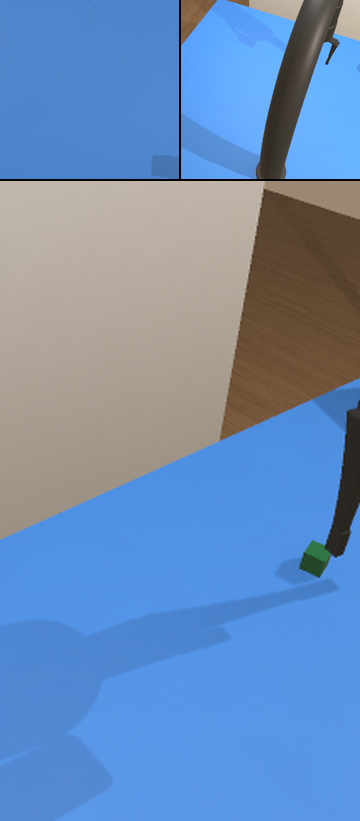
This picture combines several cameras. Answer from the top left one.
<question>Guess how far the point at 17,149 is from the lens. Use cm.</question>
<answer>17.9 cm</answer>
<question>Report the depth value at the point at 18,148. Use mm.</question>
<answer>179 mm</answer>
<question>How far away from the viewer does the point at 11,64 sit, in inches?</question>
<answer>6.9 in</answer>
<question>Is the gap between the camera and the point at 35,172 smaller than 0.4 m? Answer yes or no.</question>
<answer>Yes</answer>
